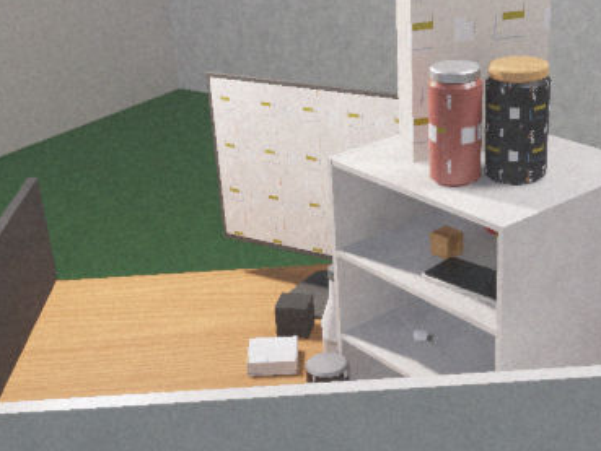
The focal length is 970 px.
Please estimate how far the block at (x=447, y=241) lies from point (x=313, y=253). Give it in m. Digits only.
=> 0.55
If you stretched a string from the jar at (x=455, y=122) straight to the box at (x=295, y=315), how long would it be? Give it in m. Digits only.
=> 0.65
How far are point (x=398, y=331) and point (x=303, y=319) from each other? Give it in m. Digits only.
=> 0.31
